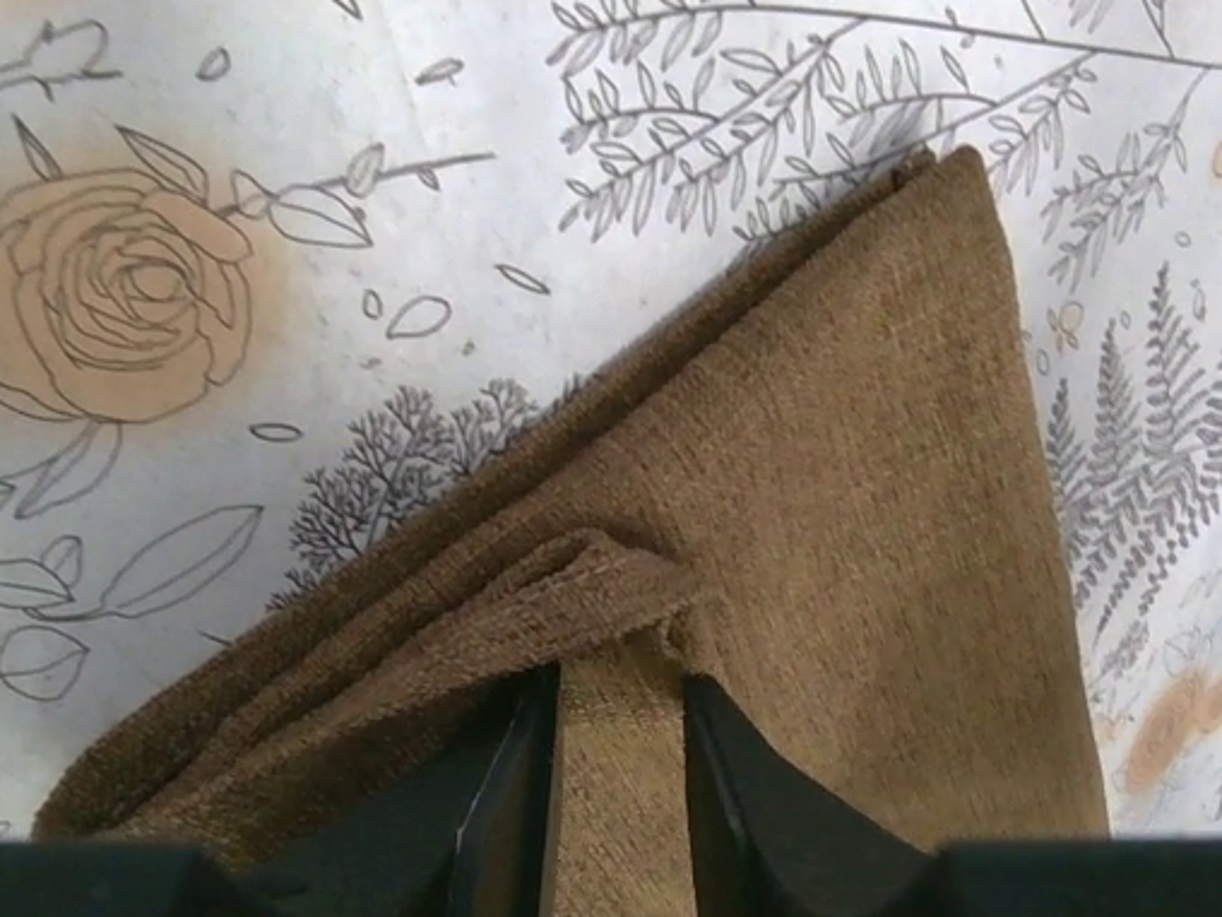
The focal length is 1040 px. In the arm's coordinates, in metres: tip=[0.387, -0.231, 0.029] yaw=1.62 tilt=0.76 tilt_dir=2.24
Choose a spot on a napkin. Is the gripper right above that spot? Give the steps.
Napkin: at (809, 446)
Where the gripper would land: (596, 669)
Offset right in the picture ≈ 0.039 m
Offset up in the picture ≈ 0.026 m
Picture right, in the arm's axes = (cos(yaw), sin(yaw)) = (cos(1.62), sin(1.62)) = (-0.049, 0.999)
Picture up, in the arm's axes = (-sin(yaw), cos(yaw)) = (-0.999, -0.049)
Move = offset right · picture right + offset up · picture up = 0.039 · (-0.049, 0.999) + 0.026 · (-0.999, -0.049) = (-0.028, 0.038) m
Target = tip + move = (0.387, -0.231) + (-0.028, 0.038) = (0.359, -0.193) m
Length of the move = √((-0.028)² + 0.038²) = 0.047 m
Lined up (within 0.02 m)? 0.047 ≥ 0.02, so no
